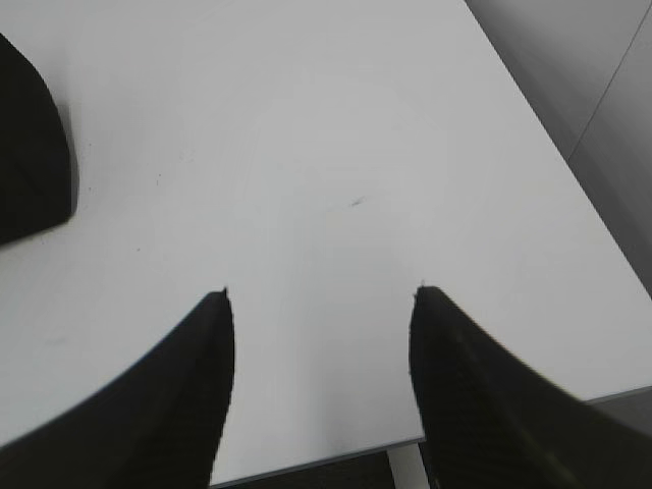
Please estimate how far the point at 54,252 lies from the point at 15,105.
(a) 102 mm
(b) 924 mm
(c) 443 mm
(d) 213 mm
a
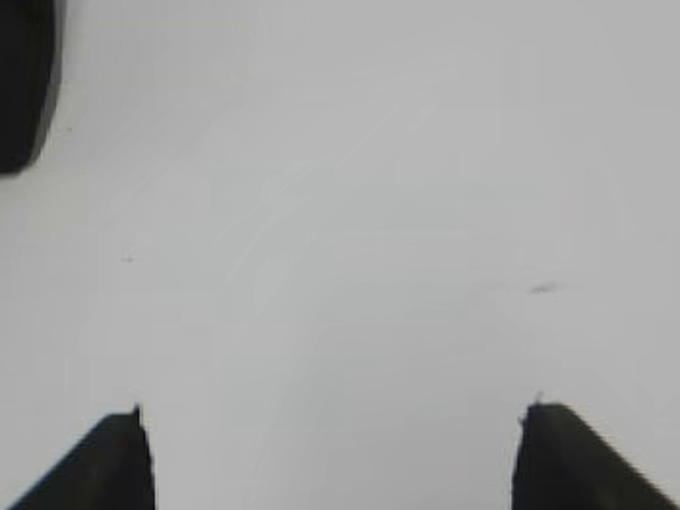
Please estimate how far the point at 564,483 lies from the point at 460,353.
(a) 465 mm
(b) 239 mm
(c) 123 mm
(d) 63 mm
b
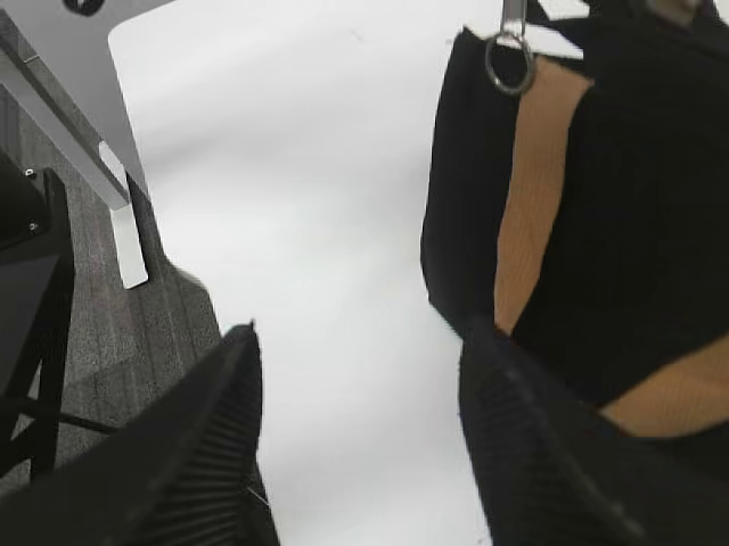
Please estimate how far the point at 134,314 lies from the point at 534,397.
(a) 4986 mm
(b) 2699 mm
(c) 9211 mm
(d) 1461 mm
d
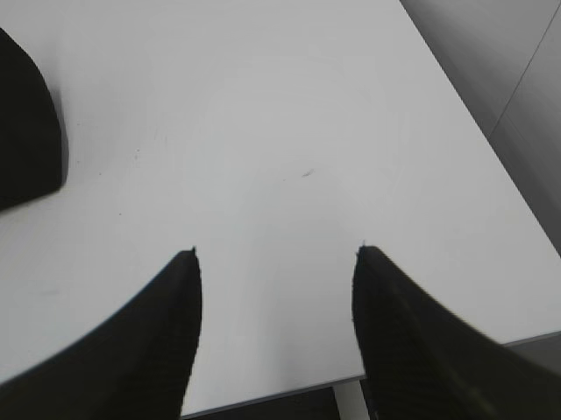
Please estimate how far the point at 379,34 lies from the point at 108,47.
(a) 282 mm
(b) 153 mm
a
